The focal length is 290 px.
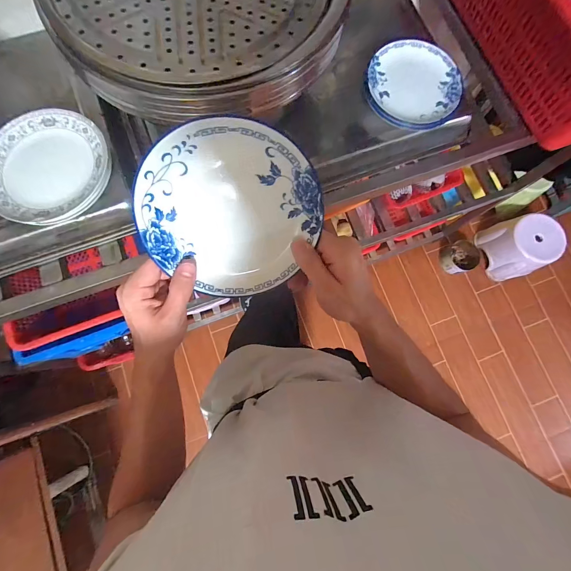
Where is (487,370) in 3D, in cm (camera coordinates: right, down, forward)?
(96.2, 40.4, 139.1)

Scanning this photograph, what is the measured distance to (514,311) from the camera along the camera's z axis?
1.429 m

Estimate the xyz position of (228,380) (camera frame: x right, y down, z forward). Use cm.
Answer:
(-10.7, 17.7, 54.5)

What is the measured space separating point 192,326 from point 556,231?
1.659 meters

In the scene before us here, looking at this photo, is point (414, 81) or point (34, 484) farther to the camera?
point (34, 484)

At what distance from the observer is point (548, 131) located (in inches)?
20.29

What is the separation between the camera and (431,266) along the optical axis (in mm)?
1479

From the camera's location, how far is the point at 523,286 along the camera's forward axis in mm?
1438

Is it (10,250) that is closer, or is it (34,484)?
(10,250)

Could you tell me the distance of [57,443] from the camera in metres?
1.185

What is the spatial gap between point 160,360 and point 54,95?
1.559 ft

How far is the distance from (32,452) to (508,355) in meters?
1.916

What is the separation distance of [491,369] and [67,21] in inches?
69.26

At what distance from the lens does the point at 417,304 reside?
146.4 centimetres

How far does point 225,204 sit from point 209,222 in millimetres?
23

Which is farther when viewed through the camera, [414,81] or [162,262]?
[414,81]

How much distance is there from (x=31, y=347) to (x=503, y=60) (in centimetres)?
116.6

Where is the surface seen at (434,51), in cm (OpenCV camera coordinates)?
(24.7, -38.8, 48.5)

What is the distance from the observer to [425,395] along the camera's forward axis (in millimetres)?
359

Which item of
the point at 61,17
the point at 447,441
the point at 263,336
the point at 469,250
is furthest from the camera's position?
the point at 469,250

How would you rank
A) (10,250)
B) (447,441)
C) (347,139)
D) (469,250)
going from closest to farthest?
(447,441) → (10,250) → (347,139) → (469,250)

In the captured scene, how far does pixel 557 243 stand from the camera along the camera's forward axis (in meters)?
1.275

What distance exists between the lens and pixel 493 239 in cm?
137.9
